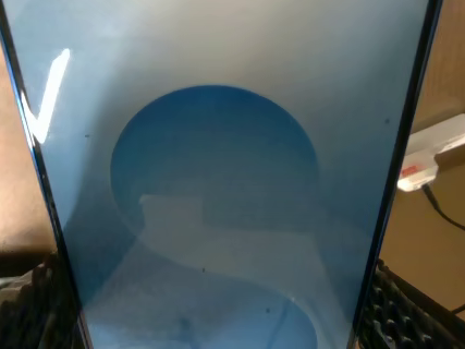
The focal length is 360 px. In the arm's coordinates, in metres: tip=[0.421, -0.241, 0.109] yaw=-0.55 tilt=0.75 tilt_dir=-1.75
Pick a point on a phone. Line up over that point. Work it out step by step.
Phone: at (216, 72)
Where the gripper would land: (221, 278)
Gap right in the image ~ 0.009 m
Gap up in the image ~ 0.047 m
Image right, in the arm's axes = (cos(yaw), sin(yaw)) = (cos(-0.55), sin(-0.55)) = (0.853, -0.523)
Image up, in the arm's axes = (-sin(yaw), cos(yaw)) = (0.523, 0.853)
Move = gap right * image right + gap up * image up = 0.009 * (0.853, -0.523) + 0.047 * (0.523, 0.853) = (0.032, 0.035) m
Target = tip + move = (0.421, -0.241) + (0.032, 0.035) = (0.453, -0.206) m
Length of the move = sqrt(0.032**2 + 0.035**2) = 0.047 m
Lined up before the move (within 0.02 m)? 0.047 >= 0.02, so no
